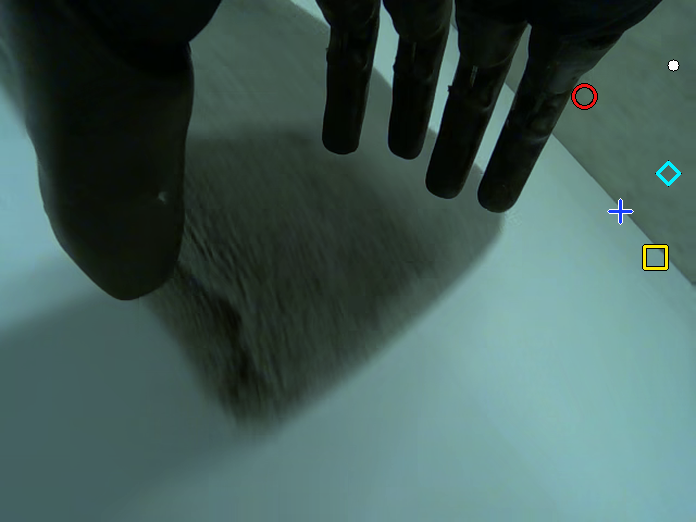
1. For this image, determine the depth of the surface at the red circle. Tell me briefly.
Around 59.4 centimeters.
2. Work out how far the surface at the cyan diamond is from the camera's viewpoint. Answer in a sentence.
It's 56.9 centimeters away.
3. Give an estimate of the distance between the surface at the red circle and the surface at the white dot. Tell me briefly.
Estimated: 10.0 centimeters.
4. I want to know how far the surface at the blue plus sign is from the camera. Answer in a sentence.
The surface at the blue plus sign sits about 59.6 centimeters away.
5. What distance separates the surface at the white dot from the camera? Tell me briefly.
Roughly 53.1 centimeters.
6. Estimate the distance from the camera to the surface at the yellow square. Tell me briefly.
Roughly 56.3 centimeters.
